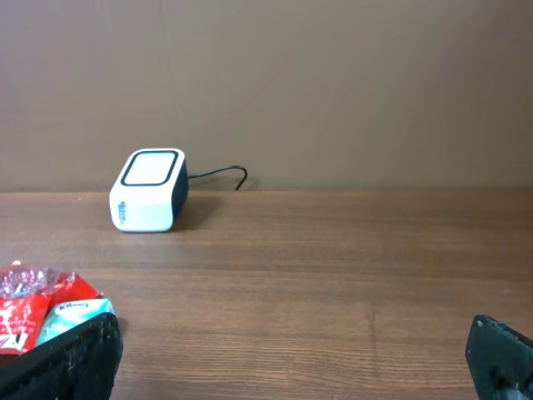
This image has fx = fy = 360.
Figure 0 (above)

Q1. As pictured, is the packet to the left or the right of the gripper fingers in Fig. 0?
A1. Left

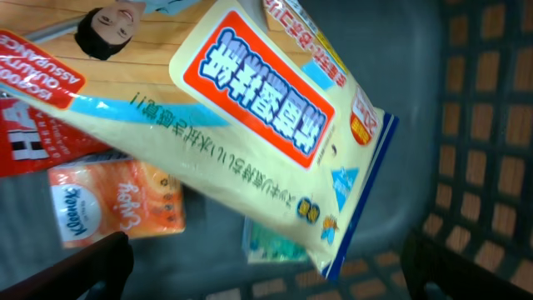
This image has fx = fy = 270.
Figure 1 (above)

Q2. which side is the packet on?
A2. Left

